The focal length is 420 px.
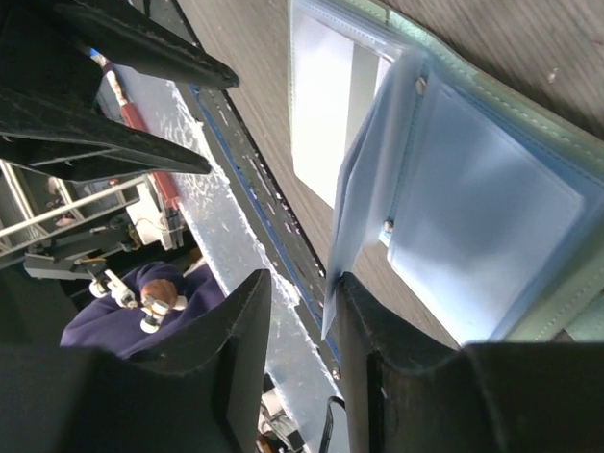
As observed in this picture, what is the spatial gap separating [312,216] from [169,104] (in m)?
0.315

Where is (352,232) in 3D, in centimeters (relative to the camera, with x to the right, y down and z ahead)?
(1.7, 0.2, 13.5)

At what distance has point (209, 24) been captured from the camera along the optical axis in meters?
0.292

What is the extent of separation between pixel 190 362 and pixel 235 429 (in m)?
0.016

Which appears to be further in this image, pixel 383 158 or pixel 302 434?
pixel 302 434

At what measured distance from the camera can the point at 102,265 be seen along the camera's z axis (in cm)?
102.5

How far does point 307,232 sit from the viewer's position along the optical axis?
300mm

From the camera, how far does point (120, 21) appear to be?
0.161 m

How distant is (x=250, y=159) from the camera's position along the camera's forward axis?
0.341m

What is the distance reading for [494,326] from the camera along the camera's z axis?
0.457 ft

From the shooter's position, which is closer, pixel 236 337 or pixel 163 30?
pixel 236 337

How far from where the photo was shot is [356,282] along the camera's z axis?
0.429ft

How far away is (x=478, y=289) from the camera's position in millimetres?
140

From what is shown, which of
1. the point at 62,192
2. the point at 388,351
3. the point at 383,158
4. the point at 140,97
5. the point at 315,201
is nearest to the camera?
the point at 388,351

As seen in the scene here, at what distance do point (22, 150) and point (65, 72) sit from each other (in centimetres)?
4.3

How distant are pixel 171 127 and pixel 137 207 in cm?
59.3

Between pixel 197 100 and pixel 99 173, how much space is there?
8.50 inches

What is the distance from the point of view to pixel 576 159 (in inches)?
3.87

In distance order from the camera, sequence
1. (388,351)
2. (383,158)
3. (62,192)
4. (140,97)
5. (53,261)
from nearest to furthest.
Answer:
(388,351) < (383,158) < (140,97) < (53,261) < (62,192)

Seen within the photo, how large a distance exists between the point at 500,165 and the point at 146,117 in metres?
0.699

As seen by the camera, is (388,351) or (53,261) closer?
(388,351)

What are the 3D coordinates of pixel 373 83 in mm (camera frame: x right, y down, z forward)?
(25, -50, 146)

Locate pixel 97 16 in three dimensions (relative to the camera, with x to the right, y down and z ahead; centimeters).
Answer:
(-7.8, -8.0, 15.9)
